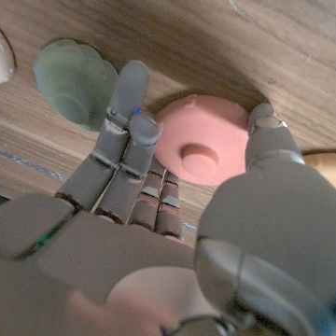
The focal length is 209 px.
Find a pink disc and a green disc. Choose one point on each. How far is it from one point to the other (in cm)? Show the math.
Pink disc: pixel (201, 140), depth ≈ 13.3 cm
Green disc: pixel (74, 82), depth ≈ 12.6 cm
Difference in the image plane ≈ 8.5 cm
Depth difference = 13.3 - 12.6 = 0.7 cm
Distance = √(difference in the image plane² + depth difference²) = √(8.5² + 0.7²) = 8.5 cm
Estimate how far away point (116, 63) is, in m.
0.13
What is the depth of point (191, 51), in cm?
11.3
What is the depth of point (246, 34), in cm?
10.1
